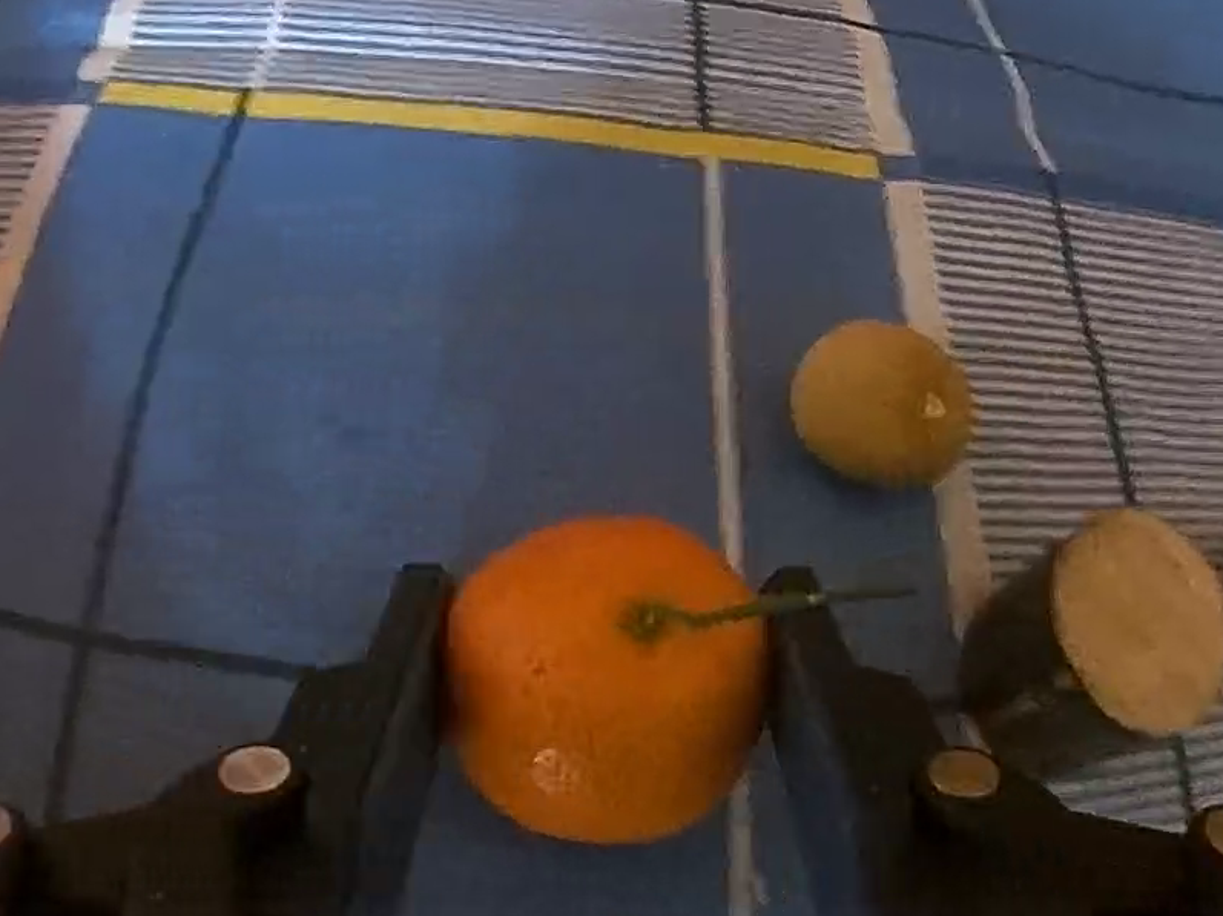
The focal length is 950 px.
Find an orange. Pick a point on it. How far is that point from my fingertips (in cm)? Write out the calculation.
Where the fingertips would meet: at (600, 589), depth ≈ 13.1 cm
Orange: at (597, 737), depth ≈ 9.3 cm
Forward = object depth - fingertip depth = 9.3 - 13.1 = -3.8 cm
Right of the fingertips ≈ 0.0 cm
Down from the fingertips ≈ 0.6 cm
Distance = sqrt(forward^2 + right^2 + down^2) = sqrt((-3.8)^2 + 0.0^2 + 0.6^2) = 3.8 cm
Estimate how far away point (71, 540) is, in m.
0.126
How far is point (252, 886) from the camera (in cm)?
6.2
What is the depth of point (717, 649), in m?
0.098
